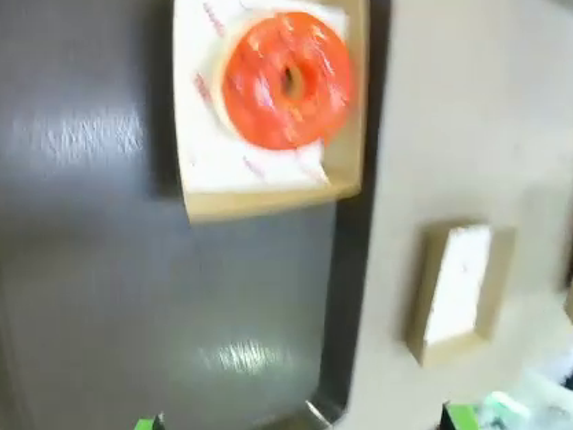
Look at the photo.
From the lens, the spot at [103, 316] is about 29.7 cm away.
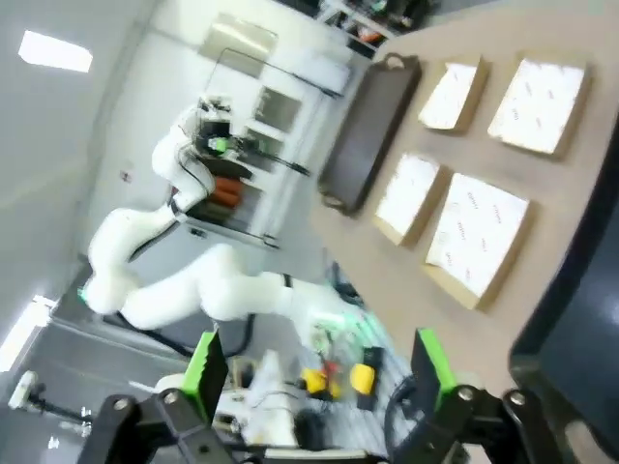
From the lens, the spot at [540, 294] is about 31.0 cm away.
